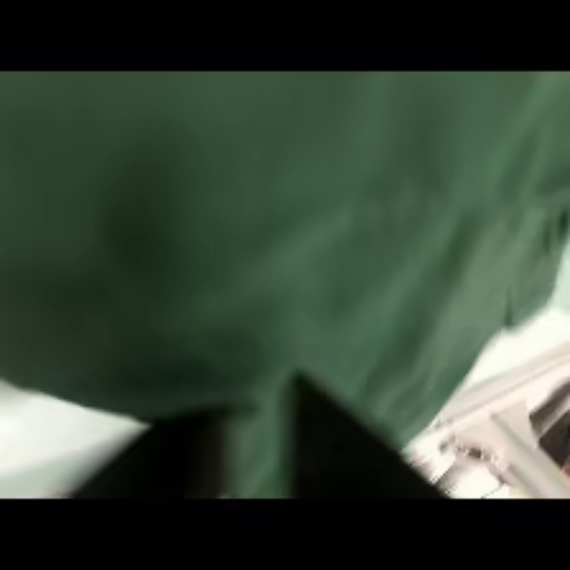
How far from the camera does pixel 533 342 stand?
0.353m
